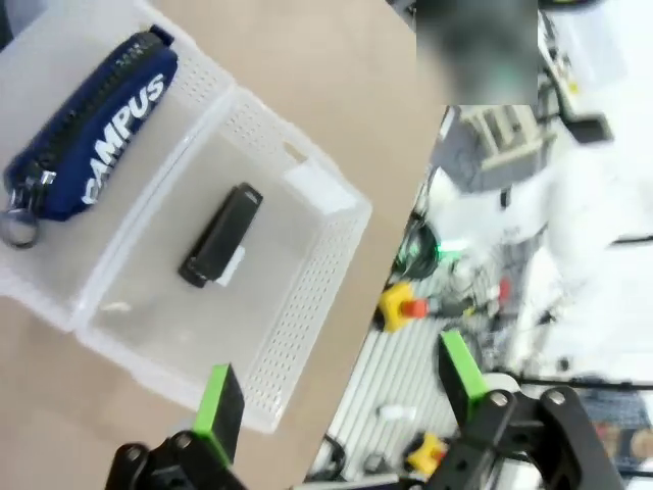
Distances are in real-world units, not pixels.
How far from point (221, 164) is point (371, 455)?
652 mm

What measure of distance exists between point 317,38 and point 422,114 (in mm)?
230

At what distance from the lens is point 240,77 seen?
0.38m

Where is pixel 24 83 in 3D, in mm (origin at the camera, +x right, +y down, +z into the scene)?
(-287, -165, 250)

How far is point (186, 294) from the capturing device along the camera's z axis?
37.6 centimetres

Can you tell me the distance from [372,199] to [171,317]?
30.4 centimetres

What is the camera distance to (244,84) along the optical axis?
388 mm

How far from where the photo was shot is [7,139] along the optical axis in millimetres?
244

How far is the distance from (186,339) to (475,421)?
34.7cm

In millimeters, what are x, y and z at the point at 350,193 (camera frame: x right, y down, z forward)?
(36, -68, 415)

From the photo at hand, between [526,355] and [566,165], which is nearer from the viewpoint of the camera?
[566,165]

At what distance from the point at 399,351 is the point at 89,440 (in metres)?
0.68

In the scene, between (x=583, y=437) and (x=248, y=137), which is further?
(x=248, y=137)

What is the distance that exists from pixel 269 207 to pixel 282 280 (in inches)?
3.51

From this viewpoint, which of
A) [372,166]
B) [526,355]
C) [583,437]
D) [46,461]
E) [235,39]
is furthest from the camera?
[526,355]

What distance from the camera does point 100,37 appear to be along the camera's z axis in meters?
0.30

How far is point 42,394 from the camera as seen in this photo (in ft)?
0.87

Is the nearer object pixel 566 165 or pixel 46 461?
pixel 46 461

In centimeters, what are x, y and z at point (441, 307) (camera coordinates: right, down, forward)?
(31.8, 14.2, 92.1)

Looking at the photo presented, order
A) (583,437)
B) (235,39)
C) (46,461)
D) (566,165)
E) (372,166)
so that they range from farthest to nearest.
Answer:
(566,165) > (372,166) > (235,39) > (46,461) > (583,437)

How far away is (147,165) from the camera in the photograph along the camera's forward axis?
343 millimetres

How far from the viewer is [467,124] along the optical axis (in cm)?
224.2

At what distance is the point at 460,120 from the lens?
2.18 m
